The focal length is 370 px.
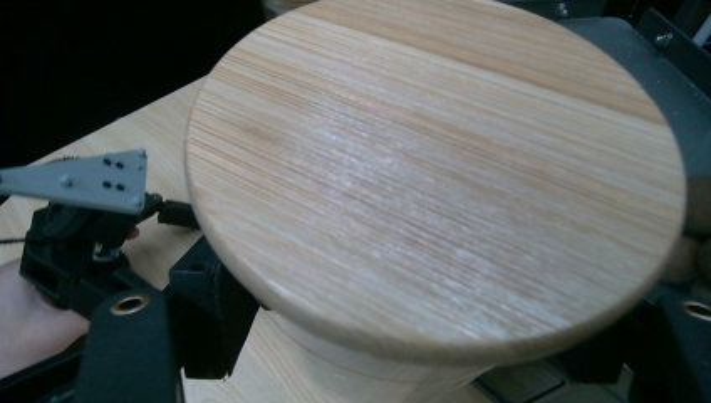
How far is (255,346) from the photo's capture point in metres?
0.281

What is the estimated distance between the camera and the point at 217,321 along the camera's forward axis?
0.074m

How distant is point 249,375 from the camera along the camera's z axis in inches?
10.52

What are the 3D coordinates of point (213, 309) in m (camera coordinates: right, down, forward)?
(-0.029, 0.022, 0.074)

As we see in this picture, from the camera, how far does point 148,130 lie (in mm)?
464

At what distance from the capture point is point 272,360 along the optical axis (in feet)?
0.899

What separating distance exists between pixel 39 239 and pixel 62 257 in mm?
22

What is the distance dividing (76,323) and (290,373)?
153mm

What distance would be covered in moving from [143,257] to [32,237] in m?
0.101

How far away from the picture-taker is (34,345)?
241 mm

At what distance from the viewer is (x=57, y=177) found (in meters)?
0.207

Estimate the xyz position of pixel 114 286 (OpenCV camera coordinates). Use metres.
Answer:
(-0.162, 0.057, 0.243)

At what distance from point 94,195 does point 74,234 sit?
4.2 centimetres

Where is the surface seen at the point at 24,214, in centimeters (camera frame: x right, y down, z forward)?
(-34.6, 1.3, 37.9)

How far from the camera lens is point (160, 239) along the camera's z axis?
0.351m

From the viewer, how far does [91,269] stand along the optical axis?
0.794ft
